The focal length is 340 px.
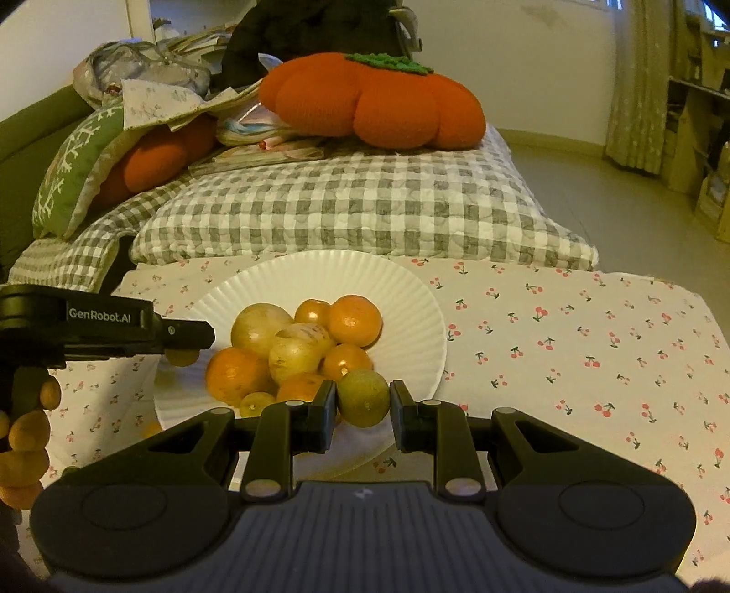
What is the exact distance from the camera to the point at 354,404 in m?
0.131

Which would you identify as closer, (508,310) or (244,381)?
(244,381)

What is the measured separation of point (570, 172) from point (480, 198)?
5.281ft

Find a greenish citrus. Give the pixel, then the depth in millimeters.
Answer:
[364, 397], 131 millimeters

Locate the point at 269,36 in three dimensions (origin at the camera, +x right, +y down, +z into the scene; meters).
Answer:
(-0.308, -0.912, 0.823)

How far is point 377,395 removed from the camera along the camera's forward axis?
5.19 inches

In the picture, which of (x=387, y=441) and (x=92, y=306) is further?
(x=387, y=441)

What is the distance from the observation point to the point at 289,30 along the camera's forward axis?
815mm

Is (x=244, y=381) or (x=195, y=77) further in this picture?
(x=195, y=77)

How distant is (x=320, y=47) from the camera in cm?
80.5

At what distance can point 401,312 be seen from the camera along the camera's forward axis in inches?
9.54

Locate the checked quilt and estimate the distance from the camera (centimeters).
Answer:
(365, 205), 34.5 centimeters

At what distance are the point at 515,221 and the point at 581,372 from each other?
167 millimetres

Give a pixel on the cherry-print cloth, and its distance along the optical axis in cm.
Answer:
(570,347), 24.0 cm

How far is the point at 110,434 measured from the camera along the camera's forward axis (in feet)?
0.724

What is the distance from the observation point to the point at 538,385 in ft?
0.723

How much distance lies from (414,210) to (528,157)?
1734 mm

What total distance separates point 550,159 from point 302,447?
2.061 metres

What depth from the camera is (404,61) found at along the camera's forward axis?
0.455 m

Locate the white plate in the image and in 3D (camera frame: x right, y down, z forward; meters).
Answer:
(402, 291), at (0.030, -0.014, 0.252)

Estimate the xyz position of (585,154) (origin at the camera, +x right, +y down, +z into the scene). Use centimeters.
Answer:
(142.0, -99.2, 164.7)
